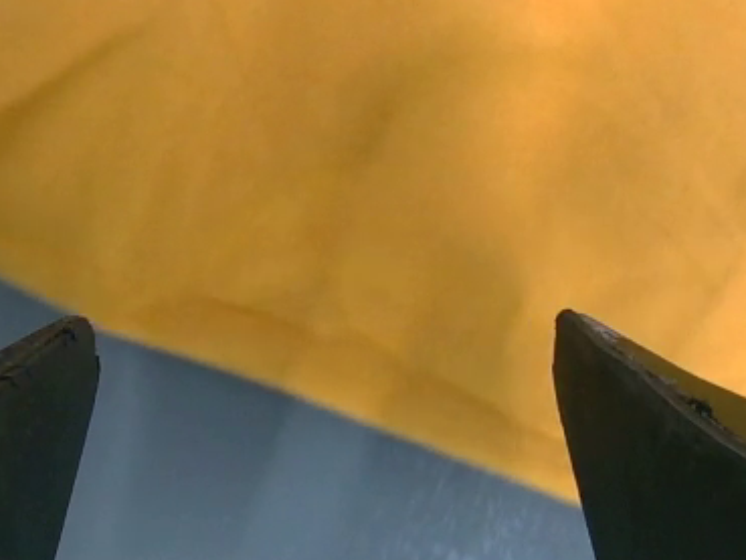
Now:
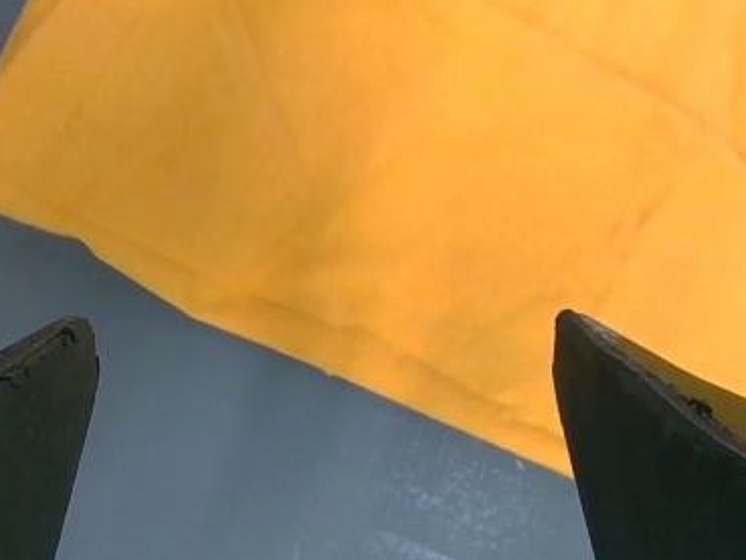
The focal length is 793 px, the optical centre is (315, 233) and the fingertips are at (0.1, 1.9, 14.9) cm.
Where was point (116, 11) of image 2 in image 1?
out of view
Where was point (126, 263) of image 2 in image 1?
out of view
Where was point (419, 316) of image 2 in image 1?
[442, 318]
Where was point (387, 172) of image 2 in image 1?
[393, 109]
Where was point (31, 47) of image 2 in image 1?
out of view
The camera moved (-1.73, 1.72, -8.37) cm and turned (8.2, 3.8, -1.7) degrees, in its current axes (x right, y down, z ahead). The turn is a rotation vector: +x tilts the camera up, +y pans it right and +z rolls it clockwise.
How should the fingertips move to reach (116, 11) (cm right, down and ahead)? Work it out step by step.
Same point in image 1: out of view, so can't triangulate
Estimated depth: about 23.6 cm
Right of the camera = (x - centre x) * depth / focal length = (116 - 315) * 23.6 / 793 = -5.9 cm
Down from the camera = (y - centre y) * depth / focal length = (11 - 233) * 23.6 / 793 = -6.6 cm
Offset = (right, down, depth) - fingertips = (-5.9, -6.6, 23.6) - (0.1, 1.9, 14.9) = (-6.0, -8.5, 8.7) cm
Would closing now pinch that exact spot? no
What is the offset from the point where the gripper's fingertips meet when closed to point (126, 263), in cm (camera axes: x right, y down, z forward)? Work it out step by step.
Same point in image 1: out of view, so can't triangulate
Estimated depth: about 23.6 cm
Right of the camera = (x - centre x) * depth / focal length = (126 - 315) * 23.6 / 793 = -5.6 cm
Down from the camera = (y - centre y) * depth / focal length = (263 - 233) * 23.6 / 793 = 0.9 cm
Offset = (right, down, depth) - fingertips = (-5.6, 0.9, 23.6) - (0.1, 1.9, 14.9) = (-5.7, -1.0, 8.7) cm
Would closing now pinch that exact spot? no
